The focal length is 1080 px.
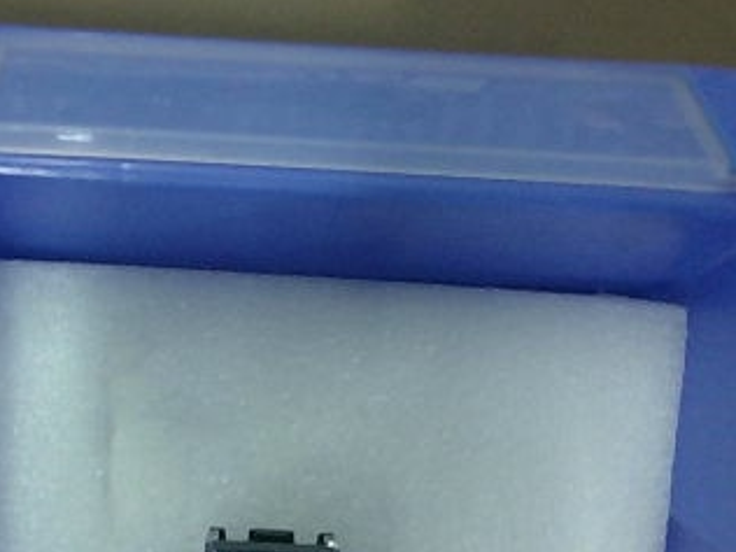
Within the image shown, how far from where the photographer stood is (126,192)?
0.210m

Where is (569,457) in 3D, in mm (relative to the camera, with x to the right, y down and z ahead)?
(47, 43, 258)

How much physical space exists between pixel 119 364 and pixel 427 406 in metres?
0.072

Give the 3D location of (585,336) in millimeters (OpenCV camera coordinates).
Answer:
(50, 14, 258)

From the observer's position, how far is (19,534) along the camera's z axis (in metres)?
0.239

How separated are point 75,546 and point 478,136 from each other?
12.8 cm

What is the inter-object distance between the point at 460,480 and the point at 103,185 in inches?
4.28

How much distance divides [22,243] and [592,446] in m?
0.139

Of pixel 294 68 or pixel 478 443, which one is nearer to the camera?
pixel 294 68

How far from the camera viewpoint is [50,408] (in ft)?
0.784

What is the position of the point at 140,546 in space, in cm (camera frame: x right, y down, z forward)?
(-5.2, 6.3, 24.3)

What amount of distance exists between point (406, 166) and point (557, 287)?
62 mm

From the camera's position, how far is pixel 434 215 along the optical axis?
0.728 ft

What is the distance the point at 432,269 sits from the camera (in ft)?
0.806

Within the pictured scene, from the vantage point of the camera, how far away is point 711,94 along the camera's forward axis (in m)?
0.236

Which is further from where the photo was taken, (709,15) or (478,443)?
(709,15)

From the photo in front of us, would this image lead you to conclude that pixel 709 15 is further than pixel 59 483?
Yes

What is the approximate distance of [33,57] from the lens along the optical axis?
0.703 ft

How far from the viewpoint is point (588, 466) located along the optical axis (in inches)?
10.20

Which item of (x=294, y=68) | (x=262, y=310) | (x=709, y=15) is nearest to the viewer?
(x=294, y=68)

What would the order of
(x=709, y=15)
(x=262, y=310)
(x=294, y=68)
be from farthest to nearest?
(x=709, y=15)
(x=262, y=310)
(x=294, y=68)

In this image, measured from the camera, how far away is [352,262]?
241 mm
